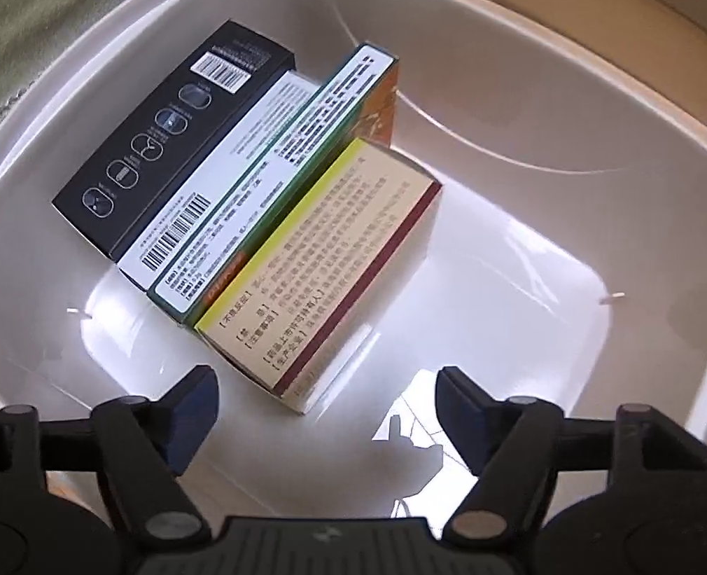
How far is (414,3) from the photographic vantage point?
0.662ft

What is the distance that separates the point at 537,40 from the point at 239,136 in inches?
5.17

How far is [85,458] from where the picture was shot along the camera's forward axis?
0.08 metres

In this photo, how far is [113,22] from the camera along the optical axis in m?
0.18

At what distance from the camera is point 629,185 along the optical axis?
21.0 cm

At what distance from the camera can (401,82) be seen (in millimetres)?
244

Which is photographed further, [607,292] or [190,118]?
[607,292]

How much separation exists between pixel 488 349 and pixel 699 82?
0.25 m

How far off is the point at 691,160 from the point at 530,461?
0.17m

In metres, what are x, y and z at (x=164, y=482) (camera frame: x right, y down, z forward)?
(-0.026, 0.028, 0.065)

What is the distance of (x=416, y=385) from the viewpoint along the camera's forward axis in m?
0.25

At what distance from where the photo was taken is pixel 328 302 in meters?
0.18

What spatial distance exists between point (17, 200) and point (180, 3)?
0.11 m

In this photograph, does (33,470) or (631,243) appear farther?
(631,243)

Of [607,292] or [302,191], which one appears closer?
[302,191]

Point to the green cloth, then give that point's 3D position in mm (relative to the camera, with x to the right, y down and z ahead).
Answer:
(8, 10), at (-241, -190, 265)

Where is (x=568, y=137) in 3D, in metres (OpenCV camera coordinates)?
(0.098, -0.066, 0.213)

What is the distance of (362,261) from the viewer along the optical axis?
19.0cm
